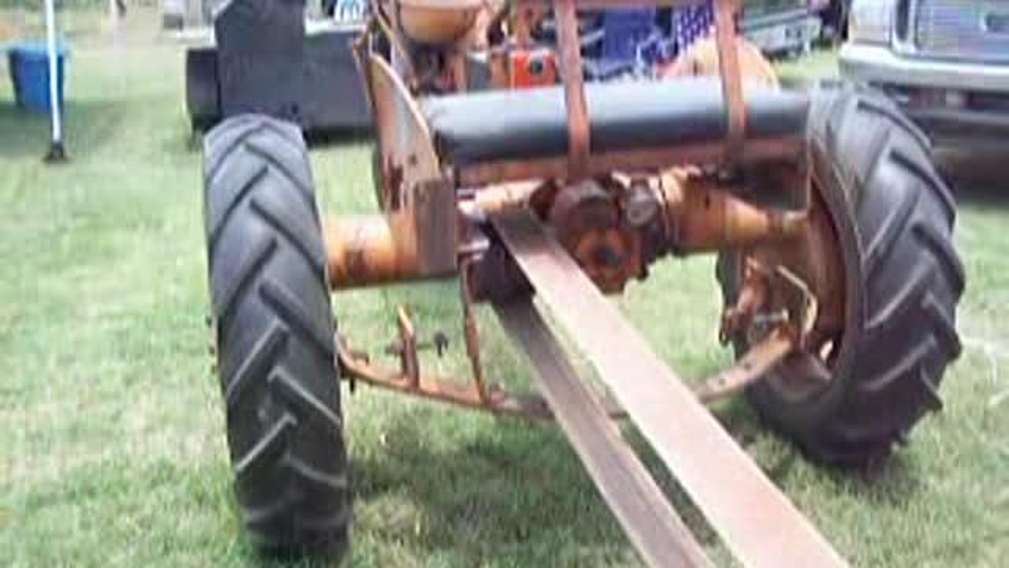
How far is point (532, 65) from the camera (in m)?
4.523
